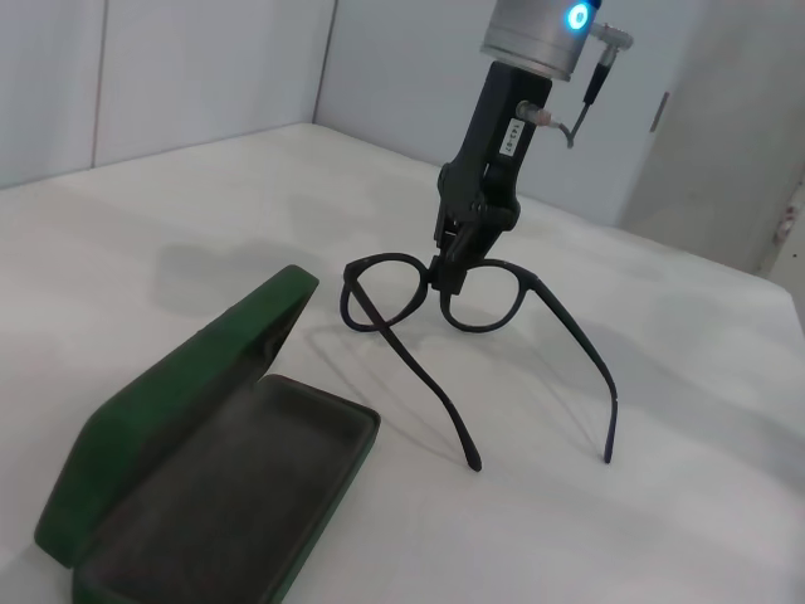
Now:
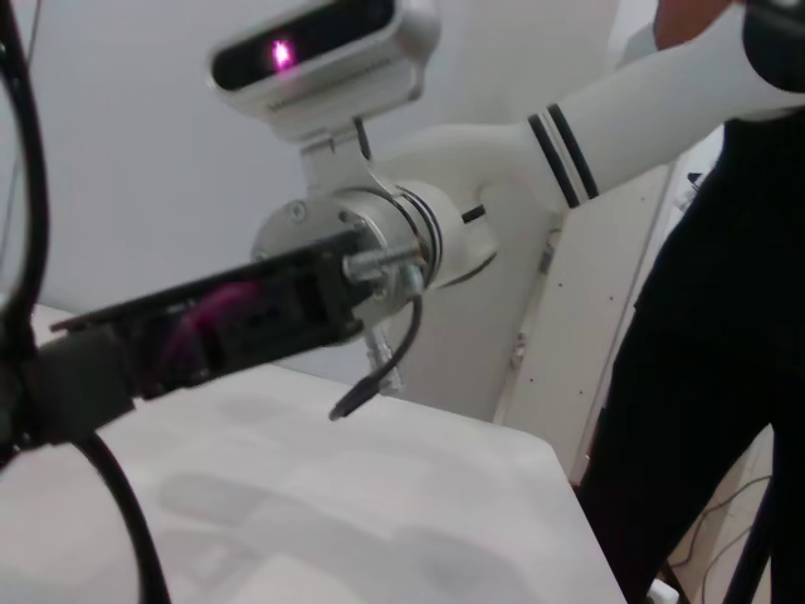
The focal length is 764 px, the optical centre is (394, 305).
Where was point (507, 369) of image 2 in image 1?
[770, 241]
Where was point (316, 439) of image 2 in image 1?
[564, 258]
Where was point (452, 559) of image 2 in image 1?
[671, 353]
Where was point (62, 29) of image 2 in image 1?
out of view
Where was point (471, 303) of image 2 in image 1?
[738, 170]
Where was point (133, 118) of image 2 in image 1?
out of view
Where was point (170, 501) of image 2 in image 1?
hidden
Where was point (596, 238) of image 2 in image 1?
out of view
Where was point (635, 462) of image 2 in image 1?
out of view
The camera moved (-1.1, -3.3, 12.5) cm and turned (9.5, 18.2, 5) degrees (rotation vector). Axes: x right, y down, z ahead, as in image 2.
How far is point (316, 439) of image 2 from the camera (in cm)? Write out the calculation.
In image 1: (564, 258)
Lens distortion: small
Corrected for the turn = (564, 258) rotated by (-9.5, -18.2, -5) degrees = (319, 382)
Shift in y = 382 - 439 = -57 px
Pixels from centre = 382 - 305 = 77 px
Depth = (focal length * move down - pixels from centre * move ahead) / shift = (764 * (-3.3) - 77 * 12.5) / (-57) = (-2521.2 - 962.5) / (-57) = -3483.7 / (-57) = 61.1 cm
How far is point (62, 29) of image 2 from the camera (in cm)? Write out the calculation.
In image 1: out of view, so can't triangulate
Depth: about 73.8 cm
